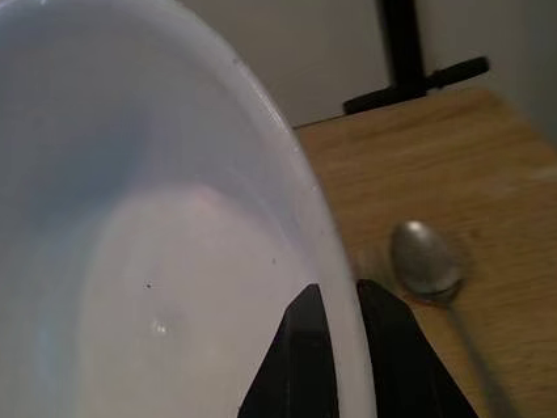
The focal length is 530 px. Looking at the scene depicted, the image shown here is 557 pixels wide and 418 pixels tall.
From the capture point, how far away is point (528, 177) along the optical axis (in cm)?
36.2

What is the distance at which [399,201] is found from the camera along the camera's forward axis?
0.38 meters

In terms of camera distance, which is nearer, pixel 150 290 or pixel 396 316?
pixel 396 316

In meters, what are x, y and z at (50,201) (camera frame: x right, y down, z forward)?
(-0.064, -0.002, 0.147)

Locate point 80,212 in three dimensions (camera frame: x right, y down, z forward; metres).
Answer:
(-0.055, 0.001, 0.148)

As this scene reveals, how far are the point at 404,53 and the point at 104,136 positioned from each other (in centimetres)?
77.9

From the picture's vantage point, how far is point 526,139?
407 mm

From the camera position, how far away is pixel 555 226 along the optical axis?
1.011 feet

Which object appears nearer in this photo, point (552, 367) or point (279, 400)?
point (279, 400)

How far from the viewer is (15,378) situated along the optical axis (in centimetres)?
14.6

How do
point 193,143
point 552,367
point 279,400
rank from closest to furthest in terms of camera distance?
1. point 279,400
2. point 193,143
3. point 552,367

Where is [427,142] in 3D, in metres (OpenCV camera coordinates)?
(0.127, -0.057, 0.449)

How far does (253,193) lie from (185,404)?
5.8 centimetres

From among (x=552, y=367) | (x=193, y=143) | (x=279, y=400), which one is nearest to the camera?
(x=279, y=400)

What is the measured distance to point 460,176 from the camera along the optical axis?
387mm

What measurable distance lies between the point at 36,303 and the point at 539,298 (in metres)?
0.23

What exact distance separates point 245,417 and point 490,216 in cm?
30.0

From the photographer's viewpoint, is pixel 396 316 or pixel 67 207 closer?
pixel 396 316

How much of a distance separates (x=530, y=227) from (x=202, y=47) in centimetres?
28.7

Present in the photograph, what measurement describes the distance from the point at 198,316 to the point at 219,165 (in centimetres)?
3.8

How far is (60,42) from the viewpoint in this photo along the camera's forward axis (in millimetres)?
114

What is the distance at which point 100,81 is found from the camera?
0.12 meters

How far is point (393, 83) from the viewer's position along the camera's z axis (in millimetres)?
877
